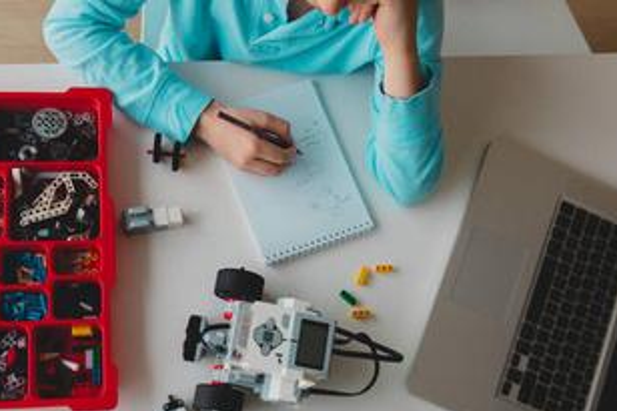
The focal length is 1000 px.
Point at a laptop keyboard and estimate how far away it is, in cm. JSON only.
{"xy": [567, 315], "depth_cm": 129.2}
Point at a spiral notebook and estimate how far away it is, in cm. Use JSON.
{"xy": [303, 187], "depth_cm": 129.8}
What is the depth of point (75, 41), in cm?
126.7
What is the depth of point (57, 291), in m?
1.23
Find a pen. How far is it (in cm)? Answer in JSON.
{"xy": [257, 131], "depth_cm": 126.1}
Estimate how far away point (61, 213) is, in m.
1.23
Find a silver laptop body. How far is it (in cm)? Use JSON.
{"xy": [507, 291], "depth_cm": 127.8}
